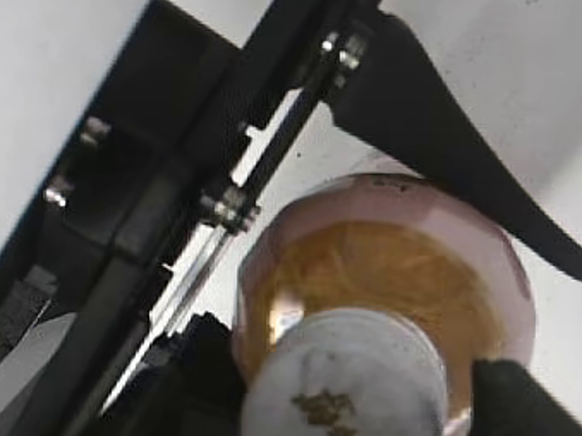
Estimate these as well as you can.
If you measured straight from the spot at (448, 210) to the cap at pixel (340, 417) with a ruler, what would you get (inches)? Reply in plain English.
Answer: Somewhere around 2.6 inches.
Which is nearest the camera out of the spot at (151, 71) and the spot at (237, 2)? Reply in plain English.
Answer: The spot at (151, 71) is the nearer one.
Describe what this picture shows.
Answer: A black mechanical gripper with metal screws and rods is next to a rounded container with a white cap and an amber-brown area, on a pale surface.
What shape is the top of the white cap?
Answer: Round
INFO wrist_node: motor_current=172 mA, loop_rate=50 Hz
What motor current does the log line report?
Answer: The log line reports a motor current of 172 mA.
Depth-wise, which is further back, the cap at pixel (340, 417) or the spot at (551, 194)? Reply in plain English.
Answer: Probably the spot at (551, 194).
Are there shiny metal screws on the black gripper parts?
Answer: Yes, there are.
